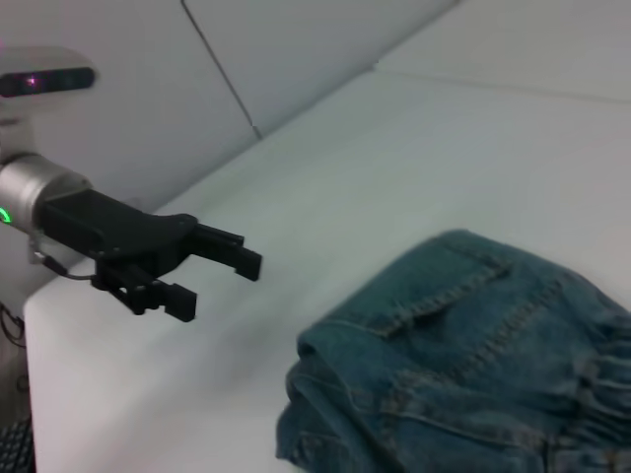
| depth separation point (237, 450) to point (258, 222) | 26.7 cm |
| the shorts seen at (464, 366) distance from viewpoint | 35.8 cm |
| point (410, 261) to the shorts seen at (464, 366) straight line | 12.1 cm |
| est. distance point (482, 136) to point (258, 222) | 25.8 cm |
